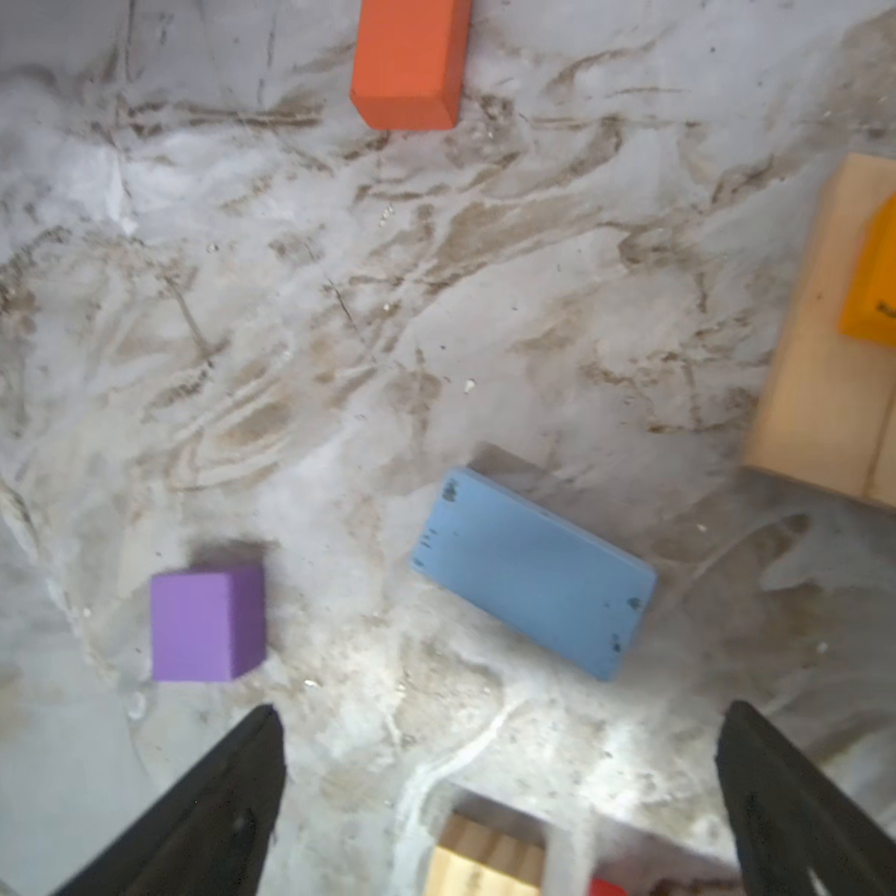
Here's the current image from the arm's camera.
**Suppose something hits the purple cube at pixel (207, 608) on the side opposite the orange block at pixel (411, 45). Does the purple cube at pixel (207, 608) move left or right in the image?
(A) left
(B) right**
B

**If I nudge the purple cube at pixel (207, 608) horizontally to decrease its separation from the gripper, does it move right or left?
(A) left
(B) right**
B

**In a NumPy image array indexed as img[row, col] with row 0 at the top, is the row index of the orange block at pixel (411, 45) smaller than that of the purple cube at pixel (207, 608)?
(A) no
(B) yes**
B

